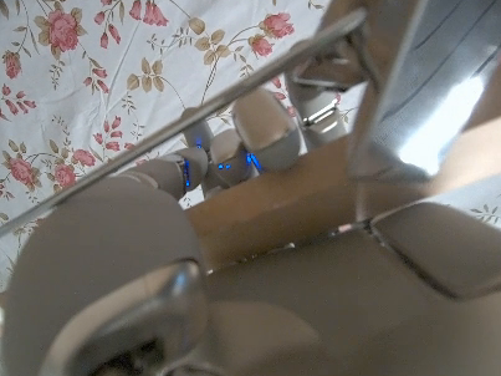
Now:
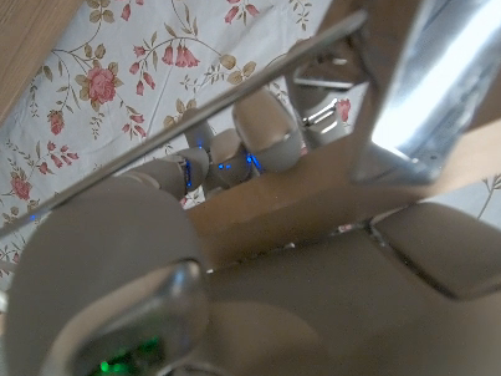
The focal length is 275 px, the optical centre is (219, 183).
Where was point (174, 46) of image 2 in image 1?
[143, 0]
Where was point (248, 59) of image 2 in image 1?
[217, 26]
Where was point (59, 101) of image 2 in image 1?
[15, 42]
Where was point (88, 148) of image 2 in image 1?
[47, 98]
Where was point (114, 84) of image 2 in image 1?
[77, 32]
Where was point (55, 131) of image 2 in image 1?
[10, 74]
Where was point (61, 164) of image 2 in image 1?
[17, 111]
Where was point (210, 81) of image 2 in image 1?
[178, 44]
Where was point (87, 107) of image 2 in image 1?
[47, 53]
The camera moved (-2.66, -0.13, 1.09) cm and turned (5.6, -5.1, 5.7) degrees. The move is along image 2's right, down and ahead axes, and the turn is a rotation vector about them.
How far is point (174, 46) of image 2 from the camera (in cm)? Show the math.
Match in image 1: (143, 0)
Lens distortion: small, but non-square pixels can throw off triangulation
Estimated depth ≈ 41.3 cm
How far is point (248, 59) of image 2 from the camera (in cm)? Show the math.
Match in image 1: (217, 26)
Lens distortion: small, but non-square pixels can throw off triangulation
Estimated depth ≈ 39.1 cm
